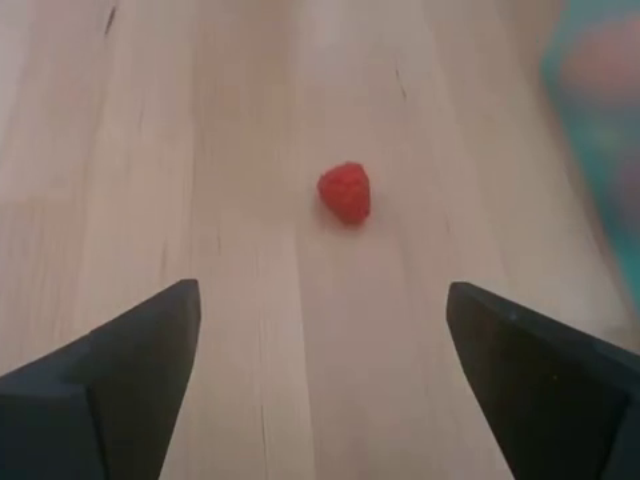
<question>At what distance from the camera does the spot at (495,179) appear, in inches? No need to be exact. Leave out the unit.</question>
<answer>9</answer>
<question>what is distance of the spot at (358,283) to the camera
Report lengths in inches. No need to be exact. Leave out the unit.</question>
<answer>8</answer>
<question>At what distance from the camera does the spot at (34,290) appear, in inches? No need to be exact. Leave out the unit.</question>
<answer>7</answer>
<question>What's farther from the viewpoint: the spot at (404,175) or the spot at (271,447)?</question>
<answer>spot at (404,175)</answer>
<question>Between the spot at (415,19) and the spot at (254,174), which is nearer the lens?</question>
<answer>spot at (254,174)</answer>
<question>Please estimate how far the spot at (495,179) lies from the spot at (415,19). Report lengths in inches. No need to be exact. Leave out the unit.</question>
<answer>5</answer>
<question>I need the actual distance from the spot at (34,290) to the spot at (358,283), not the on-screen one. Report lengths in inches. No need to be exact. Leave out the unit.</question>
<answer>6</answer>
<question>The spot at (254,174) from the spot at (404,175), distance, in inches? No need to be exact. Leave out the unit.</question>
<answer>3</answer>
